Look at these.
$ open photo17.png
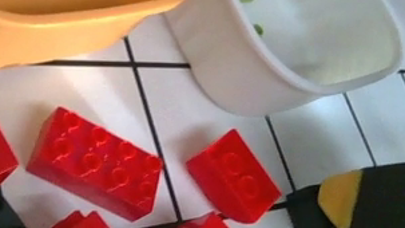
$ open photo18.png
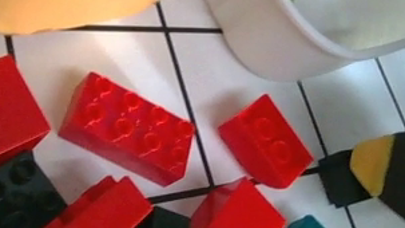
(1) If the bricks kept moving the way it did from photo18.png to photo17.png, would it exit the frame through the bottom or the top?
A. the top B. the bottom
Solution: B
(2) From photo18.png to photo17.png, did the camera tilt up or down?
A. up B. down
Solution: A
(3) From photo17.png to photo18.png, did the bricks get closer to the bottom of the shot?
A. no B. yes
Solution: A
